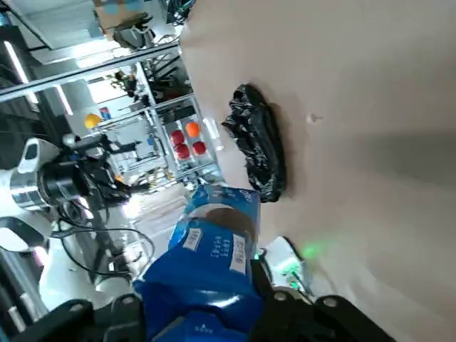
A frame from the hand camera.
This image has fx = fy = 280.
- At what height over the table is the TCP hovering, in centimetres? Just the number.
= 35.6
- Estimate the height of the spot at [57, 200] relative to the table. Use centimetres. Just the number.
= 54.0
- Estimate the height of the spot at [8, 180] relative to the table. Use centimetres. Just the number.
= 60.1
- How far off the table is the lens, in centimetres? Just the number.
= 36.7
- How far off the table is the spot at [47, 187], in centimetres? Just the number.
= 54.4
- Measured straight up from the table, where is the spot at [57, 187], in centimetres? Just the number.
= 52.8
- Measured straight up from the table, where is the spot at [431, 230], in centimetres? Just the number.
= 0.0
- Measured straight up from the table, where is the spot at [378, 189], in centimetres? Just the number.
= 0.0
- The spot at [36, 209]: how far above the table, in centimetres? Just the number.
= 58.1
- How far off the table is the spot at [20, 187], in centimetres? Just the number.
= 58.3
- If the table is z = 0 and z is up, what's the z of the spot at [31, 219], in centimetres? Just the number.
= 60.0
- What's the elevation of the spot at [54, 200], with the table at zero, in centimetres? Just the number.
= 54.4
